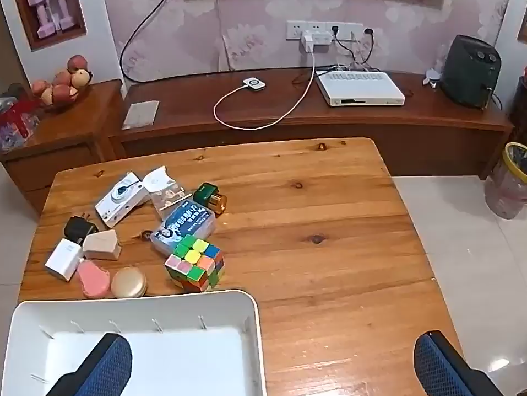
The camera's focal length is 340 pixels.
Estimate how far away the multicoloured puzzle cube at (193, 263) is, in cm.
44.7
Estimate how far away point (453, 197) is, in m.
1.419
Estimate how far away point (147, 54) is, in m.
1.239
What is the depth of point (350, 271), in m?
0.464
